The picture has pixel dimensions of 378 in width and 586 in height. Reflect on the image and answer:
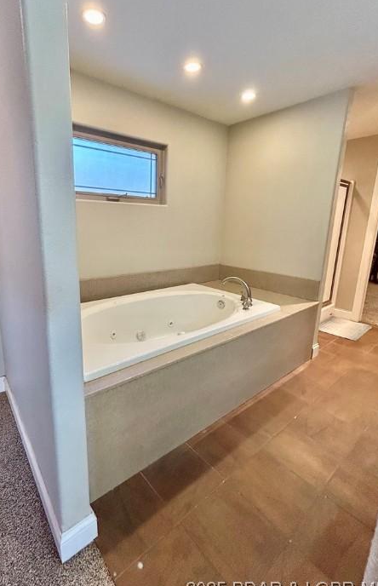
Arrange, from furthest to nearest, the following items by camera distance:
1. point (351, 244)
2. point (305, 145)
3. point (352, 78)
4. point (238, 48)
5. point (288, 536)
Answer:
point (351, 244) > point (305, 145) > point (352, 78) > point (238, 48) > point (288, 536)

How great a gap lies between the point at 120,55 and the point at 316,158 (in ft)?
5.58

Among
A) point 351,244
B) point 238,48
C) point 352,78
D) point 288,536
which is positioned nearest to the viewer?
point 288,536

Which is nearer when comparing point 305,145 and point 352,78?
point 352,78

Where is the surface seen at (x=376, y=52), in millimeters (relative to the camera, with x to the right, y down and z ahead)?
(1134, -1455, 1550)

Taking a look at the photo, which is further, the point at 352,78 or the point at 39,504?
the point at 352,78

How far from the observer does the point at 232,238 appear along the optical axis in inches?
121

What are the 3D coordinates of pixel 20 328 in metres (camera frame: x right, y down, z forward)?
(-0.77, 0.16, 1.25)

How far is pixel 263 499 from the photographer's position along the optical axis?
51.9 inches

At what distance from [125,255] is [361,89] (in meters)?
2.32

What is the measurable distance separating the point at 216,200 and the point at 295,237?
989 millimetres

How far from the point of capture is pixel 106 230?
2.24 m

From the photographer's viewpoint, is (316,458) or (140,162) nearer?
(316,458)

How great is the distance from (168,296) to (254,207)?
1326 millimetres

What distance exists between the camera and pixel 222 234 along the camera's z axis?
317 centimetres

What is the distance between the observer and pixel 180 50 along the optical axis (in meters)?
1.57

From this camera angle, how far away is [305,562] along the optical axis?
1087 mm

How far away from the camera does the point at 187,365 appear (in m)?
1.47

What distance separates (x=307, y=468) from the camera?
58.8 inches

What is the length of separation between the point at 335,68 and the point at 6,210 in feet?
7.15

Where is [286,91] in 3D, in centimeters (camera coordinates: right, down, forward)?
(77, -160, 205)

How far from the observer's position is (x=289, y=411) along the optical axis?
1907 millimetres

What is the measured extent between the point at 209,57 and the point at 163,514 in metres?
2.52
